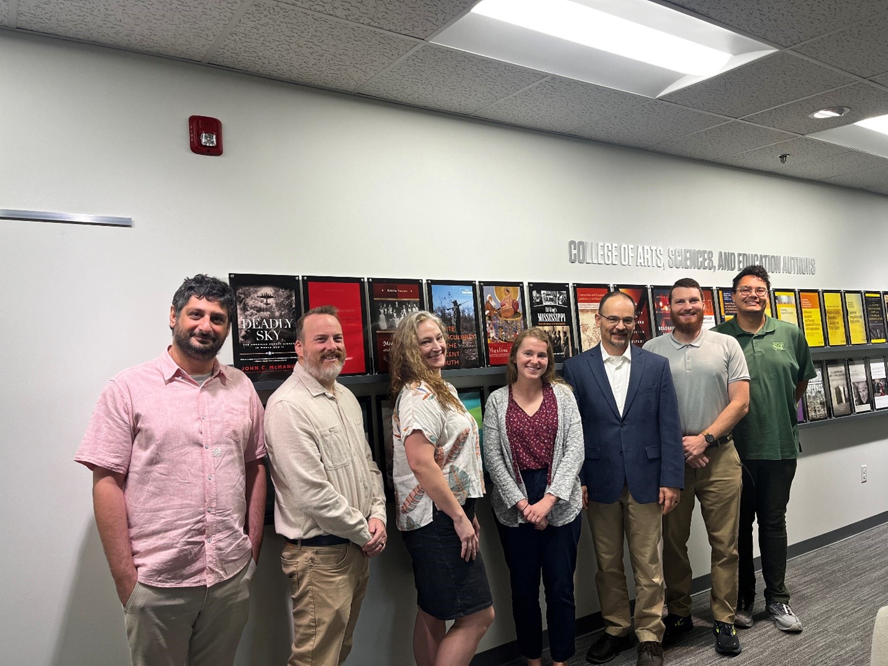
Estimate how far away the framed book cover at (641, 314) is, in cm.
383.6
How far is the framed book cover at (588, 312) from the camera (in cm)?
359.2
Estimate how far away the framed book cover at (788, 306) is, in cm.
460.5
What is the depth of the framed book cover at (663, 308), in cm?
394.5
